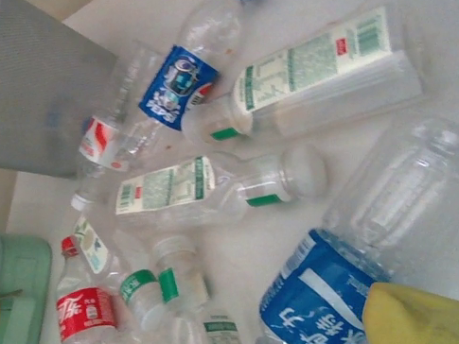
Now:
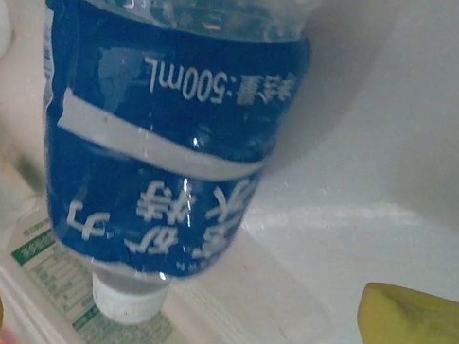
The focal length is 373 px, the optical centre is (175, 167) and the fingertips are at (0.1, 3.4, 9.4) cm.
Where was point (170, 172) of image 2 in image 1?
[338, 313]
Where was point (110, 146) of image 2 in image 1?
[319, 294]
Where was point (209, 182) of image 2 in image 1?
[350, 325]
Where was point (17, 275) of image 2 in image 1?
[203, 335]
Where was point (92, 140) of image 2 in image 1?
[312, 288]
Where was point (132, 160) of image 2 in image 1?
[325, 302]
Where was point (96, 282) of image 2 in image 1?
out of view
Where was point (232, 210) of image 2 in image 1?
[350, 343]
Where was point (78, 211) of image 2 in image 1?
[290, 312]
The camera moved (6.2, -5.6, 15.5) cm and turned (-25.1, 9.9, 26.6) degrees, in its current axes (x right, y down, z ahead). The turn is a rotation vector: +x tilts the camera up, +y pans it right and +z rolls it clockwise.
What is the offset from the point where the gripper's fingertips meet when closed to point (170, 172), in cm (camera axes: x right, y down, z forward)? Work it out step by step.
In image 1: (338, 313)
Lens distortion: small
Without the rotation = (338, 313) rotated by (25.1, -9.9, -26.6) degrees = (271, 79)
Parallax in x = 271 - 170 = 101 px
Pixels from centre = 271 - 175 = 96 px
Depth = (focal length * move right - pixels from centre * move ahead) / parallax = (373 * 6.2 - 96 * 15.5) / 101 = (2312.6 - 1488) / 101 = 824.6 / 101 = 8.2 cm
Right of the camera = (x - centre x) * depth / focal length = (170 - 175) * 8.2 / 373 = -0.1 cm
Down from the camera = (y - centre y) * depth / focal length = (172 - 167) * 8.2 / 373 = 0.1 cm
Offset = (right, down, depth) - fingertips = (-0.1, 0.1, 8.2) - (0.1, 3.4, 9.4) = (-0.2, -3.3, -1.2) cm
Between the fingers? no
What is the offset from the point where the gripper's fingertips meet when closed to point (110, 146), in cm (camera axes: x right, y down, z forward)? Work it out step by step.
In image 1: (319, 294)
Lens distortion: small
Without the rotation = (319, 294) rotated by (25.1, -9.9, -26.6) degrees = (250, 71)
Parallax in x = 250 - 110 = 140 px
Pixels from centre = 250 - 175 = 75 px
Depth = (focal length * move right - pixels from centre * move ahead) / parallax = (373 * 6.2 - 75 * 15.5) / 140 = (2312.6 - 1162.5) / 140 = 1150.1 / 140 = 8.2 cm
Right of the camera = (x - centre x) * depth / focal length = (110 - 175) * 8.2 / 373 = -1.4 cm
Down from the camera = (y - centre y) * depth / focal length = (146 - 167) * 8.2 / 373 = -0.5 cm
Offset = (right, down, depth) - fingertips = (-1.4, -0.5, 8.2) - (0.1, 3.4, 9.4) = (-1.5, -3.9, -1.2) cm
Between the fingers? no
